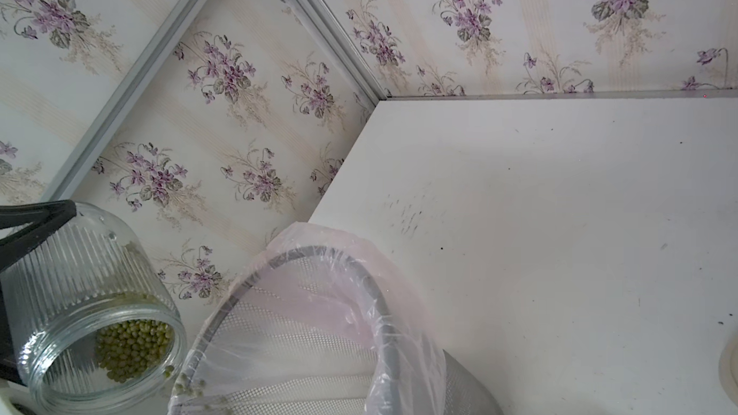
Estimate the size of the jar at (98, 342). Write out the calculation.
True span ≈ 10.8 cm
Edges: (41, 244), (134, 403)
Span in the image = sqrt((134 - 41)^2 + (403 - 244)^2) = 184 px
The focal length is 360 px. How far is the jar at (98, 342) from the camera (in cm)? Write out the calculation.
Distance from the camera = focal length * true span / span in the image = 360 * 10.8 / 184 = 21.1 cm
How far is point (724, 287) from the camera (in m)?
0.340
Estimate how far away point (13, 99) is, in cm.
51.4
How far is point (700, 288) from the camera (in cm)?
35.1
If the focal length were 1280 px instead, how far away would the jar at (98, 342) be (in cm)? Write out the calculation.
Distance from the camera = focal length * true span / span in the image = 1280 * 10.8 / 184 = 75.1 cm
